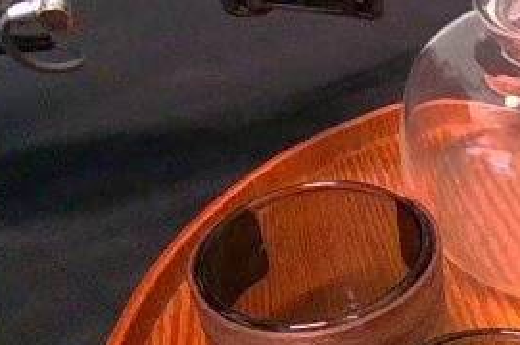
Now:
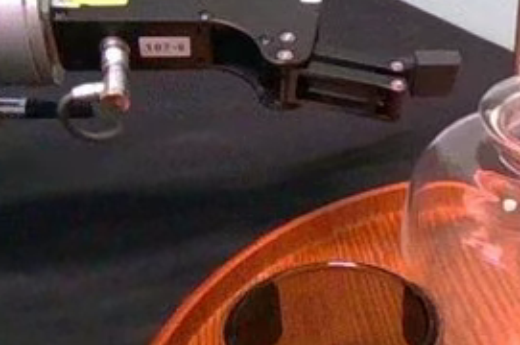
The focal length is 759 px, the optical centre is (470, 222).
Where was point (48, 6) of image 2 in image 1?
out of view
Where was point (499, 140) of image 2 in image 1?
[499, 31]
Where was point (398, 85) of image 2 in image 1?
out of view
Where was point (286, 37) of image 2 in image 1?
out of view
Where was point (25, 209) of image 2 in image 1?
[14, 162]
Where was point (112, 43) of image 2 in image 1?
out of view
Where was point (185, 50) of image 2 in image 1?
out of view
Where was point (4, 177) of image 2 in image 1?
out of view
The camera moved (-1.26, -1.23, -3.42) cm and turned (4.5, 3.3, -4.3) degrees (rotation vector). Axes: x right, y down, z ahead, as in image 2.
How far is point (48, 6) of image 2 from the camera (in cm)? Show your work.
Match in image 1: out of view, so can't triangulate
Depth by eye ≈ 27.0 cm
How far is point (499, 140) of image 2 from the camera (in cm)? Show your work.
Match in image 1: (499, 31)
Lens distortion: small
Without the rotation = (499, 31) rotated by (-4.5, -3.3, 4.3) degrees = (467, 94)
Parallax in y = 94 − 140 = -46 px
Pixels from centre = 94 − 222 = -128 px
Depth = (focal length × move down − pixels from centre × move ahead) / parallax = (759 × (-1.23) − (-128) × (-3.42)) / (-46) = (-933.57 − 437.76) / (-46) = -1371.33 / (-46) = 29.8 cm
